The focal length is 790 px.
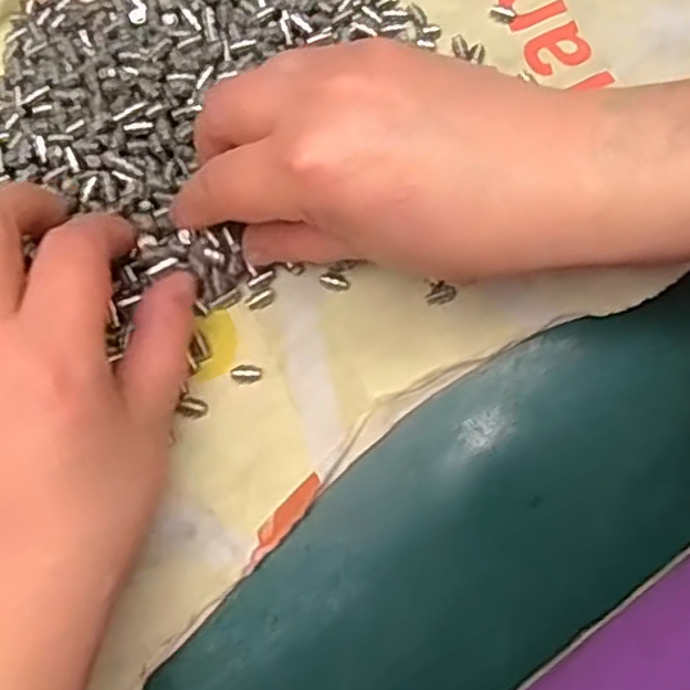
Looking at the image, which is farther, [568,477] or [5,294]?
[568,477]

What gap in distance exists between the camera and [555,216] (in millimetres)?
210

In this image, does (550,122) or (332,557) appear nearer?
(550,122)

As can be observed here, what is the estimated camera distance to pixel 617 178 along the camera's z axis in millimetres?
206

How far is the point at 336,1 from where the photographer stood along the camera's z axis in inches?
11.60

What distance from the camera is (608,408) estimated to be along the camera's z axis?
0.28m

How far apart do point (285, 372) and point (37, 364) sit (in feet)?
0.30

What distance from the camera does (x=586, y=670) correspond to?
266mm

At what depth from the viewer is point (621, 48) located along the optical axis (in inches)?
11.51

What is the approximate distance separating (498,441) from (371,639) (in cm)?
7.5

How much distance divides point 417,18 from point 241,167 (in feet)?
0.40

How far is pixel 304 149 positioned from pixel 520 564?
15.7cm

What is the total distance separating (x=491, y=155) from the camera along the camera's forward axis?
207 mm

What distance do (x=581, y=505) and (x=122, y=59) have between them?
227mm

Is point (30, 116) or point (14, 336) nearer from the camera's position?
point (14, 336)

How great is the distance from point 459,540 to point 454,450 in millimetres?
28

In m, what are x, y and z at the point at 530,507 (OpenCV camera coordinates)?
(0.063, 0.052, 0.277)

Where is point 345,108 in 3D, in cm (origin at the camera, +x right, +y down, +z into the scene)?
(0.0, -6.4, 20.6)

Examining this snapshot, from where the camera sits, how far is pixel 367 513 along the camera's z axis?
0.930 feet

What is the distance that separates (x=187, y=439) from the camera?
0.941ft

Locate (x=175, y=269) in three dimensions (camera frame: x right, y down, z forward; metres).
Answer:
(-0.057, -0.027, 0.275)
